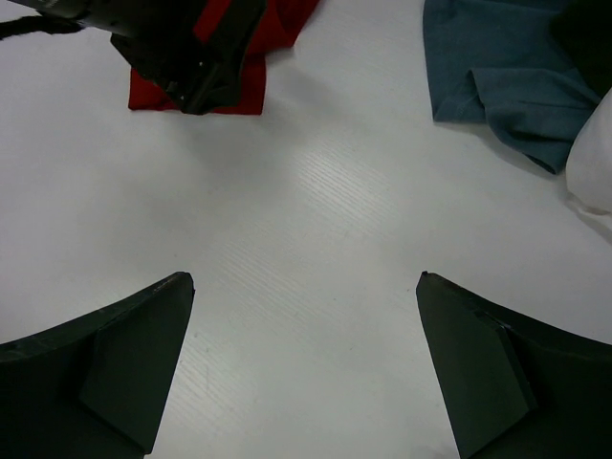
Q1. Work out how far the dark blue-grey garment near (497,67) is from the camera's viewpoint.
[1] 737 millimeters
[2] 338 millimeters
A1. [2]

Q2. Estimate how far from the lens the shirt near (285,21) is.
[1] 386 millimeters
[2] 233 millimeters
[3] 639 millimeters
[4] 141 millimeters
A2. [1]

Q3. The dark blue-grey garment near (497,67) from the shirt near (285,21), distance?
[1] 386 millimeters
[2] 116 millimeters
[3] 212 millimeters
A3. [3]

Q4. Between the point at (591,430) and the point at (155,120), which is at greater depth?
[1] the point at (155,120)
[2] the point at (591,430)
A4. [1]

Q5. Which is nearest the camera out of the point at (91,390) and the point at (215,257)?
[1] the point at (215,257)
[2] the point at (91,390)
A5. [2]

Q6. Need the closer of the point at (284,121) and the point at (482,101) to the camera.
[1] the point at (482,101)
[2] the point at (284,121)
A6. [1]

